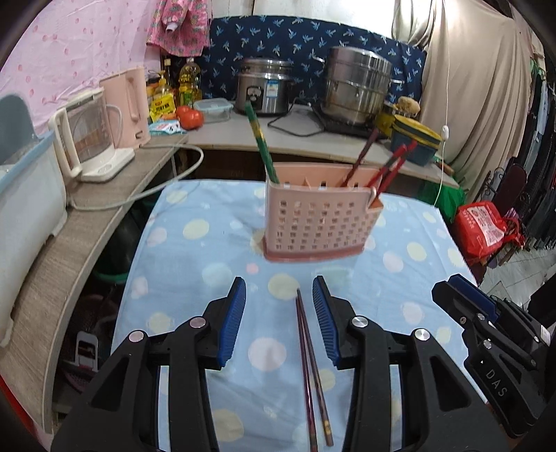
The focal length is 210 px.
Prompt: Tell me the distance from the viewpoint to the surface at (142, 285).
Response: 286 millimetres.

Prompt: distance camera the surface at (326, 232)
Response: 317 millimetres.

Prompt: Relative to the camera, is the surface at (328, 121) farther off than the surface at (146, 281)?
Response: Yes.

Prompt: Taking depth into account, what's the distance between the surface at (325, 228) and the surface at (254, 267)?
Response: 129 millimetres.

